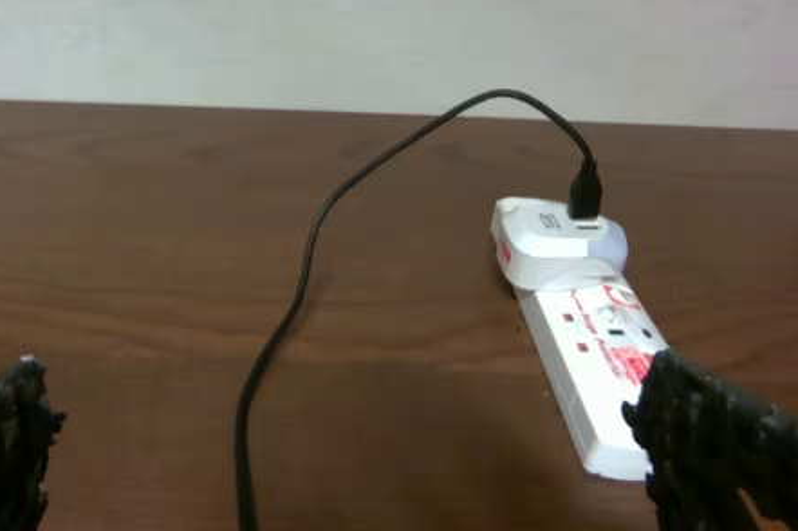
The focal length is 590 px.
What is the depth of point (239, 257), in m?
0.40
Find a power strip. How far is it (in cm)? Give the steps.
Pixel: (596, 335)
Edges: (538, 353), (643, 309)
Size in pixels = sqrt((643 - 538)**2 + (353 - 309)**2) = 114 px
True size ~ 6.2 cm
Distance = focal length * true size / size in pixels = 590 * 6.2 / 114 = 32.1 cm
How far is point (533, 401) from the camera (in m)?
0.29
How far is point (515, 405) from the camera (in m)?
0.29
